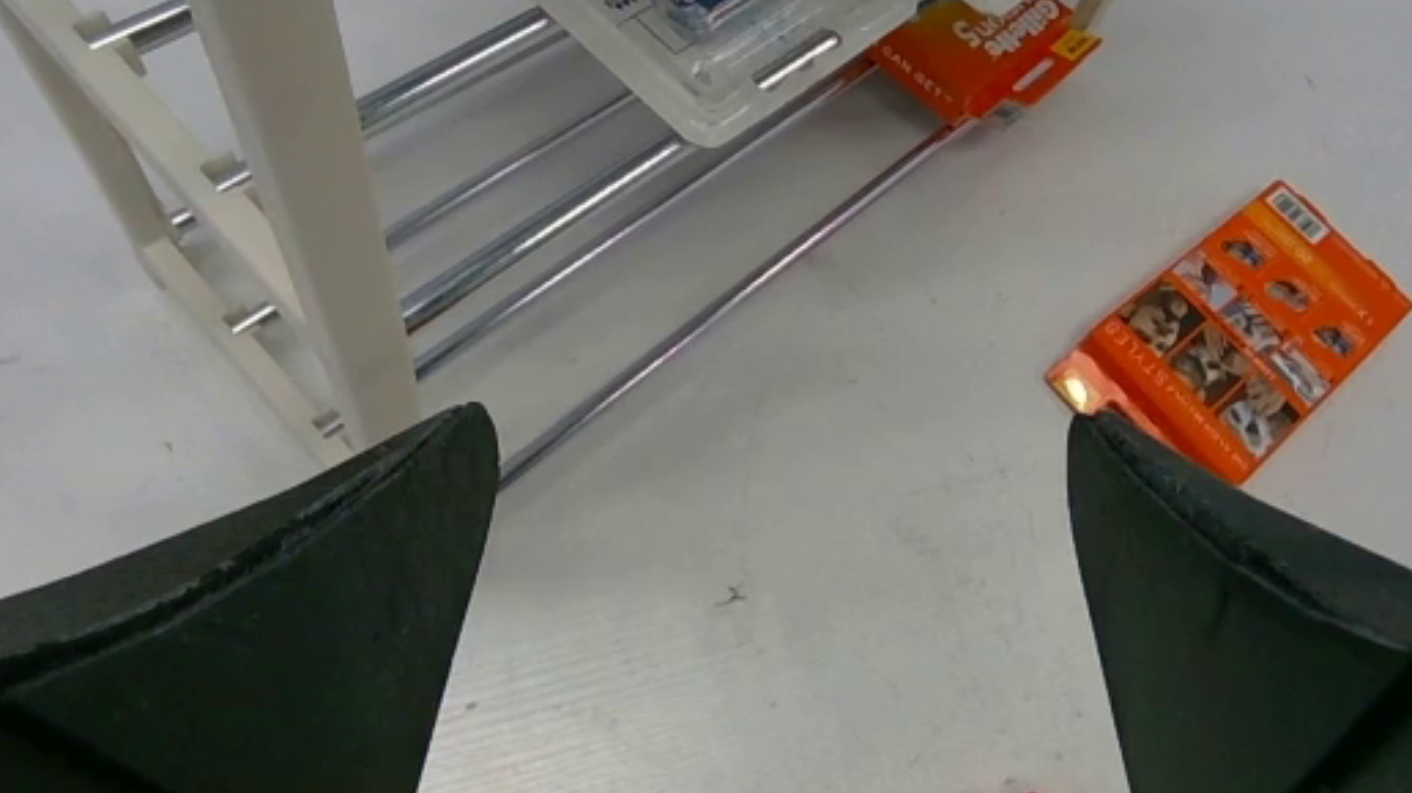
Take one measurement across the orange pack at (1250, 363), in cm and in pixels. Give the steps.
Actual size ≈ 9.7 cm
Edges: (1160, 273), (1303, 416)
Size in pixels = √((1303 - 1160)² + (416 - 273)²) = 202 px
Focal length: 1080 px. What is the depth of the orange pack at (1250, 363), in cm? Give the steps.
Depth = focal length × actual size / size in pixels = 1080 × 9.7 / 202 = 51.9 cm
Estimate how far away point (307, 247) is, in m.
0.204
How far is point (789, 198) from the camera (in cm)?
54.2
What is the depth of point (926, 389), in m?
0.506
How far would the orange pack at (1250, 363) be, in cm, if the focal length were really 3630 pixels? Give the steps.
Depth = focal length × actual size / size in pixels = 3630 × 9.7 / 202 = 174.3 cm
